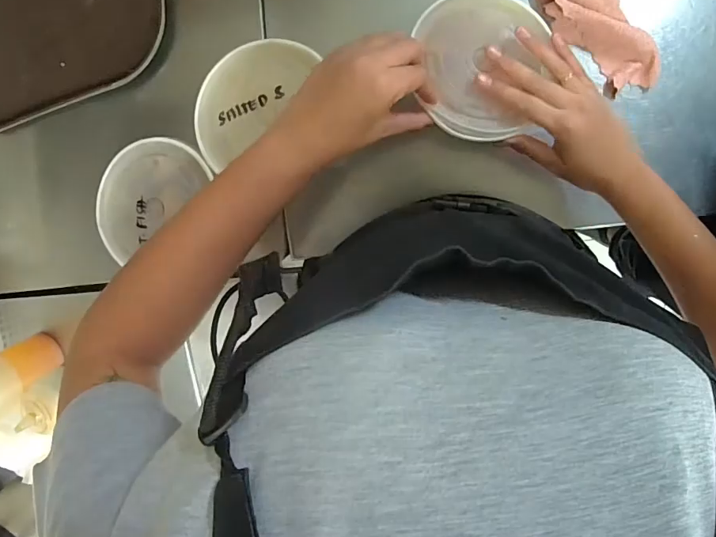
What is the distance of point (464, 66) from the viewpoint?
38.4 cm

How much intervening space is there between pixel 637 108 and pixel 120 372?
1.811ft

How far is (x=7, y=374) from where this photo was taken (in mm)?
467

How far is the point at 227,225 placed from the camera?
34.3 centimetres

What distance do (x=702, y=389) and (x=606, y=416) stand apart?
47 millimetres

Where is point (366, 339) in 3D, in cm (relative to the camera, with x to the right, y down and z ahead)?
(0.3, 2.9, 19.8)

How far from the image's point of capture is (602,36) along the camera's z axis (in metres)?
0.416

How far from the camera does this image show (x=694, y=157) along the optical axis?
45.6 centimetres

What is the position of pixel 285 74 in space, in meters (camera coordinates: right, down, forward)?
(-0.066, -0.172, 0.406)

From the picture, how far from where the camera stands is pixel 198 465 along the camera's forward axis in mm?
187

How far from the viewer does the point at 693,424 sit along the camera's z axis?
148mm

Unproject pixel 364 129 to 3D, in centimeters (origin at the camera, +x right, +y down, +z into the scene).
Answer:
(0.4, -10.2, 35.0)

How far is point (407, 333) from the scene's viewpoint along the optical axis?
0.660 ft

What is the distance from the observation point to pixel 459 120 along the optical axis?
39.3cm
